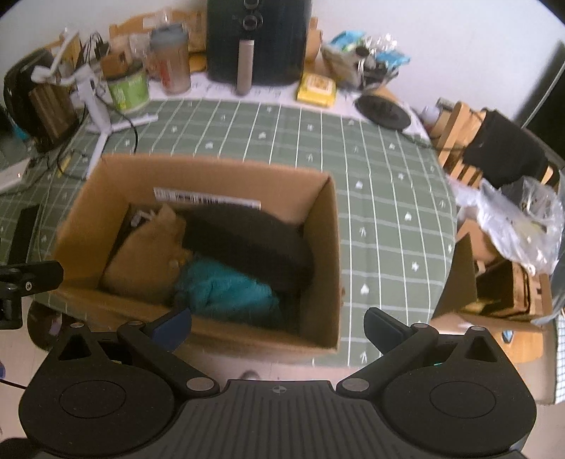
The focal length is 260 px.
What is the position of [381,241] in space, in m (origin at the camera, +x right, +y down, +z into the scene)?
(0.168, -0.008, 0.415)

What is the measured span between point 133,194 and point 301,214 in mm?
207

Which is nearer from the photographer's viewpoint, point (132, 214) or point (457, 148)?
point (132, 214)

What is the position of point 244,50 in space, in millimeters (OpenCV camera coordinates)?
(-72, -409, 442)

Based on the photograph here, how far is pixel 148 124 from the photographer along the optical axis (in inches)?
19.61

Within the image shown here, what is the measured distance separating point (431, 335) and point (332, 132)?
529mm

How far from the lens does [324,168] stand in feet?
1.55

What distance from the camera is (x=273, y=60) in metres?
0.51

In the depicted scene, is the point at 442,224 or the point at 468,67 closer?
the point at 442,224

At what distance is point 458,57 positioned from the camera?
0.61m

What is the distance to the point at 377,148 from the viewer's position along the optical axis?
0.52 m

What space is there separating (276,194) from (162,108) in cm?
46.4

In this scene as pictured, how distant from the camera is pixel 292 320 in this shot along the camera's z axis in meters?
0.28

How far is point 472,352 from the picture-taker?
7.1cm

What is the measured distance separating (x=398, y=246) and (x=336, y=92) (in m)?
0.46

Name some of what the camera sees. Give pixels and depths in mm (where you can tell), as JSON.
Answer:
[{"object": "white barcode label", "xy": [207, 200]}, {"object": "black air fryer", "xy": [256, 42], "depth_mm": 462}]

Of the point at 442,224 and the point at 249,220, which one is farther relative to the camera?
the point at 442,224

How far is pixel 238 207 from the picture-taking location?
272 mm
